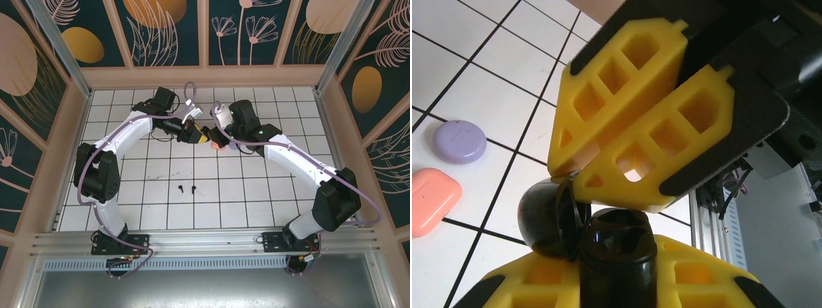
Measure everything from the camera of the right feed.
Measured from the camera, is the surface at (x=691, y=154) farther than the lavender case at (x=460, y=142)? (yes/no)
No.
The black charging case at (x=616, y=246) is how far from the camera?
3.0 in.
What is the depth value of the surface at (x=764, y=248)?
20.5 in.
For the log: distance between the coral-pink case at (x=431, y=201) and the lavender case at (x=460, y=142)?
2.6 in.
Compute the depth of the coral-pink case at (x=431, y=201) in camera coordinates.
8.7 in.
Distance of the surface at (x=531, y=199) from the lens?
2.7 in.
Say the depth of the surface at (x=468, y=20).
14.2 in.
